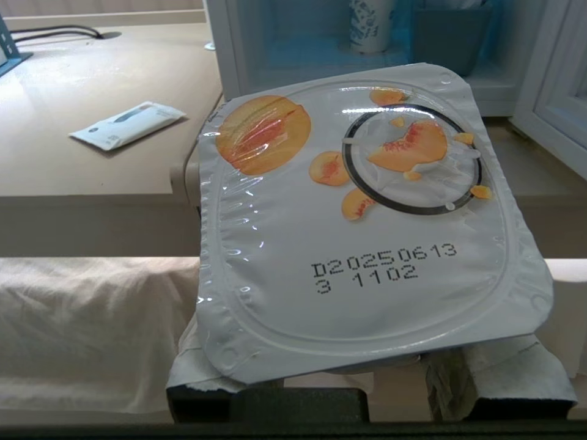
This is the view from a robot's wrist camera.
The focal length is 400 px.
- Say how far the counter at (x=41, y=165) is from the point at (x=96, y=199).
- 11.0 cm
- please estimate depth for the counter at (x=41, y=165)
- 48.0 cm
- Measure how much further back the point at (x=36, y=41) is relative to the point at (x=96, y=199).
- 47.2 cm
